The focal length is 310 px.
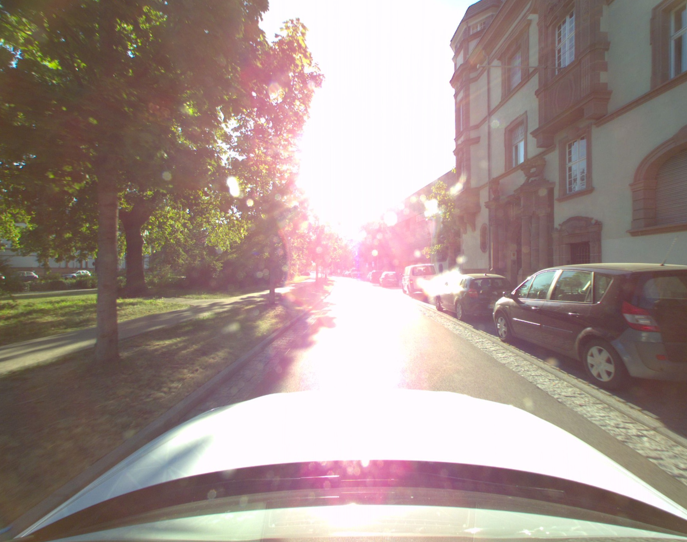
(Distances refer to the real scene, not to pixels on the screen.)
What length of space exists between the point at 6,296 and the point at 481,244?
20948 mm

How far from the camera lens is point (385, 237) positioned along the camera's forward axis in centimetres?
7599

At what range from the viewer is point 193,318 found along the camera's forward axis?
30.3 ft

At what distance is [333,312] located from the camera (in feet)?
37.4

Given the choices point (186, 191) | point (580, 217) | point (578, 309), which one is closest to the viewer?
point (578, 309)

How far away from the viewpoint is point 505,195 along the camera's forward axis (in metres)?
17.1

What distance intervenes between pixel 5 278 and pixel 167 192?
5880 millimetres

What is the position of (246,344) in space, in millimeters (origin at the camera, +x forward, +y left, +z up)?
(6311, 1906, -1433)

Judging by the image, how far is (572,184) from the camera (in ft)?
41.6

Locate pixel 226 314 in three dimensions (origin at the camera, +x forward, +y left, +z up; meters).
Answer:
(10.06, 3.66, -1.35)

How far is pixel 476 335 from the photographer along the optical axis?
7312 mm

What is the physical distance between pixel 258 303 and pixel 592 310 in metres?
11.8

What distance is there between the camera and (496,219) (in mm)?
16928

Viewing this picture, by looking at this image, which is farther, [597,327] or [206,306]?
[206,306]

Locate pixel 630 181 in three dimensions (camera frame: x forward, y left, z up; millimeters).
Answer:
(9894, -9444, 2920)

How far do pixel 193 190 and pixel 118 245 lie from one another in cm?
136

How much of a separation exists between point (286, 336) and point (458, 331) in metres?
4.26

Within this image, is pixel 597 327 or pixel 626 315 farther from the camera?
pixel 597 327

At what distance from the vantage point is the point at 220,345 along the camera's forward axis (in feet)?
20.0

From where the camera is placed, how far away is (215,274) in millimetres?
19652

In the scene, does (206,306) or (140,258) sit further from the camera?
(140,258)

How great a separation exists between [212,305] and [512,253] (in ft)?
49.5

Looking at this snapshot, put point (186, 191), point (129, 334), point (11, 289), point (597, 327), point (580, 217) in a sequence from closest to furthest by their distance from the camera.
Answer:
1. point (597, 327)
2. point (186, 191)
3. point (129, 334)
4. point (11, 289)
5. point (580, 217)
